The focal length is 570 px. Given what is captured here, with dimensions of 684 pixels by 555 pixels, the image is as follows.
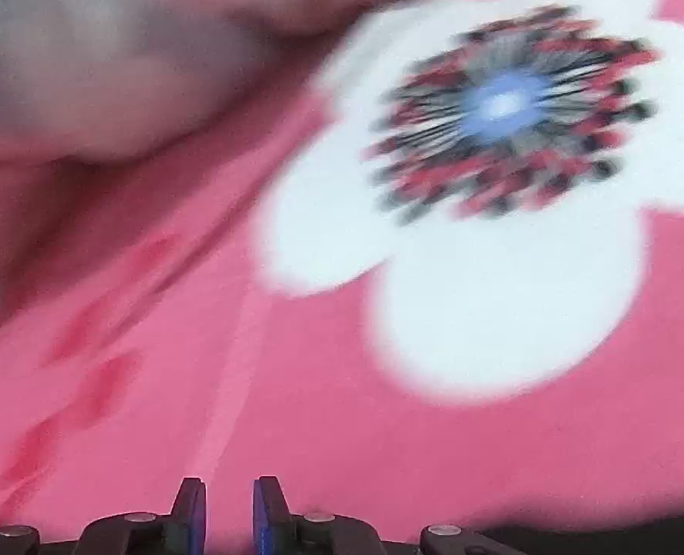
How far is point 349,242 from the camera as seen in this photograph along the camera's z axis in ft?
0.74

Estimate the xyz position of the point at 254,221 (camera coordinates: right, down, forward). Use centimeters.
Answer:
(-4.1, -2.7, 27.3)

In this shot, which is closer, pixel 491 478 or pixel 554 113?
pixel 491 478

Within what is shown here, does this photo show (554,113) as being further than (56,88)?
No

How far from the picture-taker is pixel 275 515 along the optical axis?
10.1 cm

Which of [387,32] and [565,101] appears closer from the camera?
[565,101]

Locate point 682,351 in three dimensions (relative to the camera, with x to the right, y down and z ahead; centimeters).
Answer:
(8.8, 1.5, 12.8)

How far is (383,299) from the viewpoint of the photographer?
19.8 centimetres

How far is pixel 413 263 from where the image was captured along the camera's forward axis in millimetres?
199

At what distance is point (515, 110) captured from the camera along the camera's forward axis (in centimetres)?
21.1

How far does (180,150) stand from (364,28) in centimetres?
13.9

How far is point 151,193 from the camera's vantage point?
0.35 metres

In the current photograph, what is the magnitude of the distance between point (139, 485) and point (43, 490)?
3.04 inches

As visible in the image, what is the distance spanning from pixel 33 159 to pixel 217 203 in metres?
0.16

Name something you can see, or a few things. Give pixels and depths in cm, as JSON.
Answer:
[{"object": "quilt", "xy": [44, 21], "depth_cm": 24.2}]

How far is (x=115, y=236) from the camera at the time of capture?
13.63 inches

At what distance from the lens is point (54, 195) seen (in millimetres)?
419

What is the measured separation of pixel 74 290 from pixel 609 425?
0.32 m
